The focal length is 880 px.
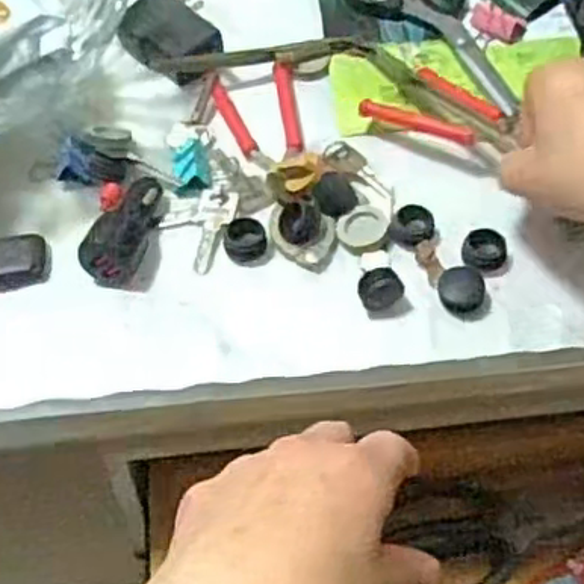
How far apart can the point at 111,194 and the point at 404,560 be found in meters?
0.280

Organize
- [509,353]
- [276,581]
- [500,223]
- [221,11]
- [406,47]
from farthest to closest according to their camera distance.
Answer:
[221,11], [406,47], [500,223], [509,353], [276,581]

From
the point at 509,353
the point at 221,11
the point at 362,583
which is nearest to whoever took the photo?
the point at 362,583

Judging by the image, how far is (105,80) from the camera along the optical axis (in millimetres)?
589

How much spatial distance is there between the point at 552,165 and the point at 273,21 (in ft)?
0.979

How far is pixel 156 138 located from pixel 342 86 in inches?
4.97

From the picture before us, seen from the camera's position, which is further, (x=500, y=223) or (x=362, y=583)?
(x=500, y=223)

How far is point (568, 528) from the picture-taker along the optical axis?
66.9cm

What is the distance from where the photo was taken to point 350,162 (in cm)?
53.2

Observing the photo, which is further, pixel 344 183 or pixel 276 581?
pixel 344 183

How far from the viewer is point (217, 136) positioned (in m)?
0.556

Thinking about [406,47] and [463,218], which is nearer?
[463,218]

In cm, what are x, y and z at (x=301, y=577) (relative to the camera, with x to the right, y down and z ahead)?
(0.3, 8.7, 26.9)

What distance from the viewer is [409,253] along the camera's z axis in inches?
19.62

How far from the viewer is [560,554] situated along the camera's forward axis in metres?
0.666

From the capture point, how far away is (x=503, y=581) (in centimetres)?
66.8

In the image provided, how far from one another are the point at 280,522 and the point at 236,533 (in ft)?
0.048

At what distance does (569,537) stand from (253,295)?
1.124ft

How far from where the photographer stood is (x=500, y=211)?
50.9 cm

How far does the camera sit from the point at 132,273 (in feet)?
1.603

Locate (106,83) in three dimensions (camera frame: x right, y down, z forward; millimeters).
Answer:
(-124, -140, 588)

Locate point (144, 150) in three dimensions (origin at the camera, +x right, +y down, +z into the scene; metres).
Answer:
(-0.093, -0.089, 0.550)

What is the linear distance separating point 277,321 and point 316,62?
20.0 centimetres
